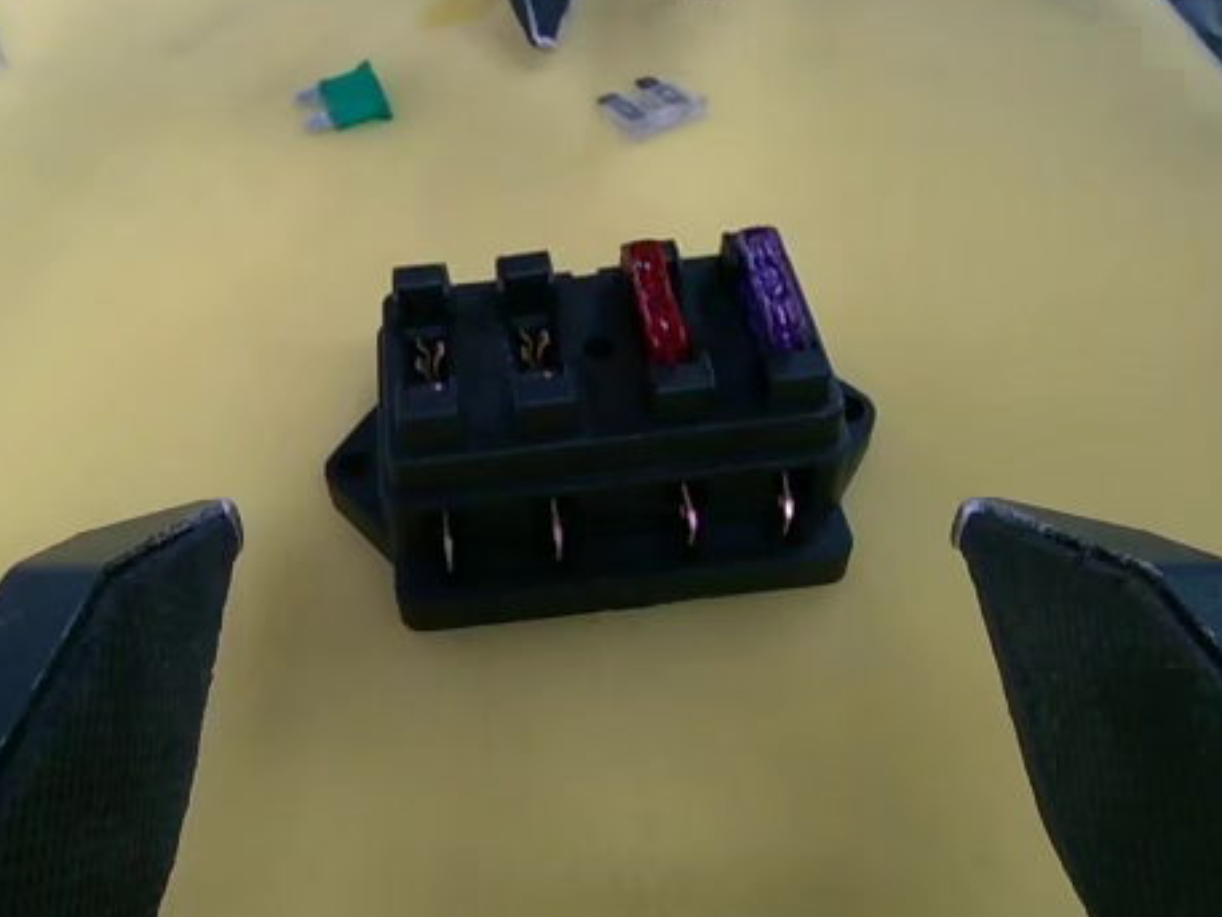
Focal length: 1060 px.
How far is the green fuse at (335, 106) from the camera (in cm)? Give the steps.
Physical size ≈ 1.7 cm
Opposite edges: (309, 117), (381, 89)
Size in the image = √((381 − 309)² + (117 − 89)²) = 77 px
Depth = focal length × physical size ÷ size in the image = 1060 × 1.7 ÷ 77 = 23.4 cm
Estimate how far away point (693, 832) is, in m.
0.124
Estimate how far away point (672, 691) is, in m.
0.139
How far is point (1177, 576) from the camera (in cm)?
7.3
